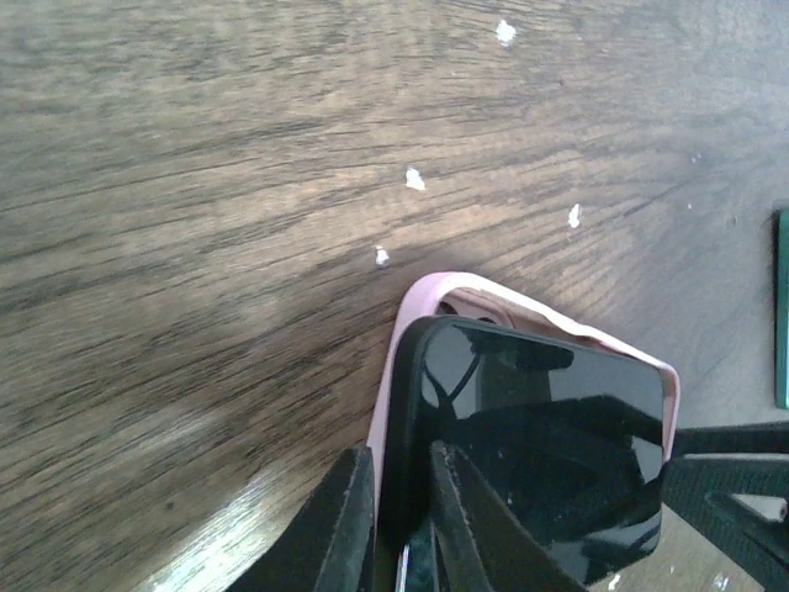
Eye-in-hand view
1. If the image were mistakenly rotated a full 360 degrees, which side of centre would the black phone near (557, 419) land on, left or right?
right
2. On which side should I place a label so it sits over the black phone near (557, 419), right or left?
right
